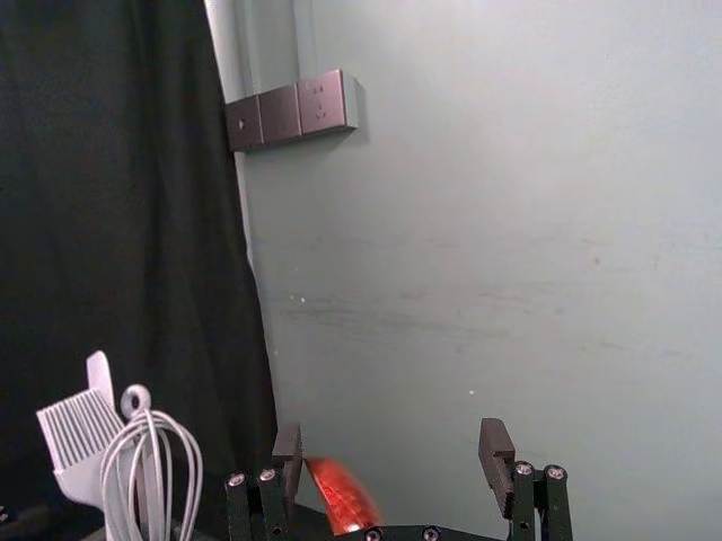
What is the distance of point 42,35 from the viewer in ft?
2.151

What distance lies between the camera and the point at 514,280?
641 millimetres

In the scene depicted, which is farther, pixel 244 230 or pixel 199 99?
pixel 244 230

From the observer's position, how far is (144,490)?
0.225m

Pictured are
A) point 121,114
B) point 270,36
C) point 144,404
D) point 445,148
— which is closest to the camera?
point 144,404

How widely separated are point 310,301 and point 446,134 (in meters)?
0.387

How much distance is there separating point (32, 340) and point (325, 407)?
1.634ft

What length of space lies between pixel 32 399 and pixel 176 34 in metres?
0.650

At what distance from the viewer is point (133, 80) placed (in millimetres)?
739

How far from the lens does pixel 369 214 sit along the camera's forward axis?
748mm

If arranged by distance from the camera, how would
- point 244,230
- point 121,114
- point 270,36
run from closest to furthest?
point 121,114 → point 270,36 → point 244,230

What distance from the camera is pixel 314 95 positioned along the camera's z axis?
0.709 m

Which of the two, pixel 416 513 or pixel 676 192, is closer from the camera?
pixel 676 192

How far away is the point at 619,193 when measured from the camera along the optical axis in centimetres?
55.7

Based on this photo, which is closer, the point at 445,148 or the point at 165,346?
the point at 445,148

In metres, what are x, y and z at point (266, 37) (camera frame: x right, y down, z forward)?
(-0.166, -0.417, 0.785)

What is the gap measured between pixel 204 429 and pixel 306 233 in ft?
1.458

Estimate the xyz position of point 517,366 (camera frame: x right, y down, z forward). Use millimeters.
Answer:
(233, 142, 658)

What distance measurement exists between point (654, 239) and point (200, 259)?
72.5 cm

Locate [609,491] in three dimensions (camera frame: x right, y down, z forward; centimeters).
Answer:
(35.0, 30.9, 61.6)

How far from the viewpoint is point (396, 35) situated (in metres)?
0.669

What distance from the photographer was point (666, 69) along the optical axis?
51.3 centimetres

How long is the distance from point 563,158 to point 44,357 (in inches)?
32.12
